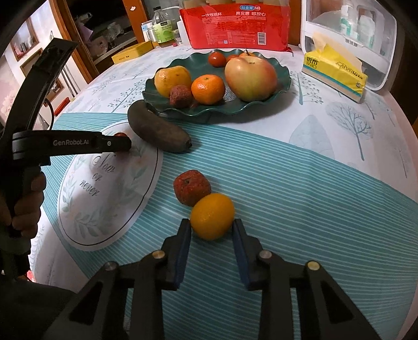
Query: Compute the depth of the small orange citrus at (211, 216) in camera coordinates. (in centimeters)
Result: 10.7 cm.
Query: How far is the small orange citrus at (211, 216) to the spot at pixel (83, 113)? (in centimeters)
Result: 43.6 cm.
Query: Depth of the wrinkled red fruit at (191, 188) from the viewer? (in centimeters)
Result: 12.6 cm.
